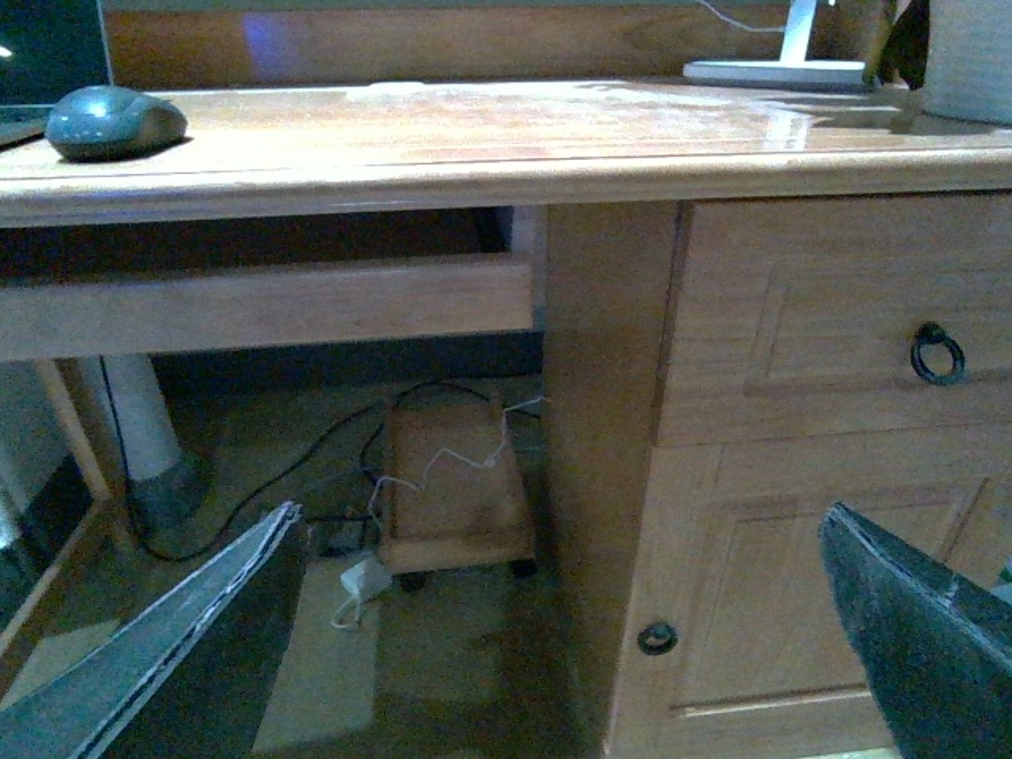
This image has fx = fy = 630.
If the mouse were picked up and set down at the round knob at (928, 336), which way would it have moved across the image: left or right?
Right.
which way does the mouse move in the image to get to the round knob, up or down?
Down.
